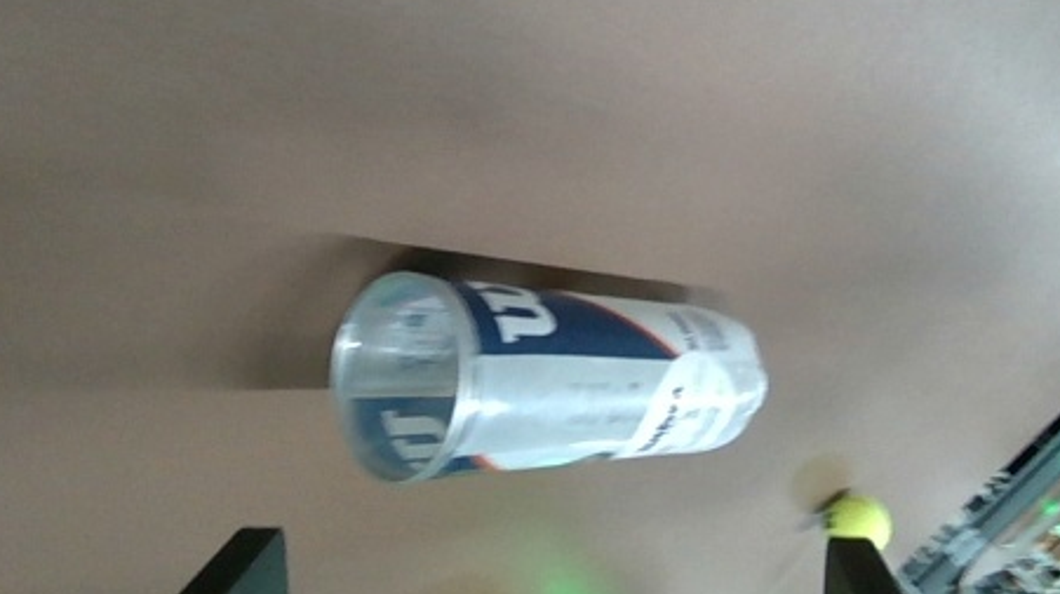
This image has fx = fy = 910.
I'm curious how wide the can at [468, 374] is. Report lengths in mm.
69 mm.
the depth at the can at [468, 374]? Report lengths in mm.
312 mm.
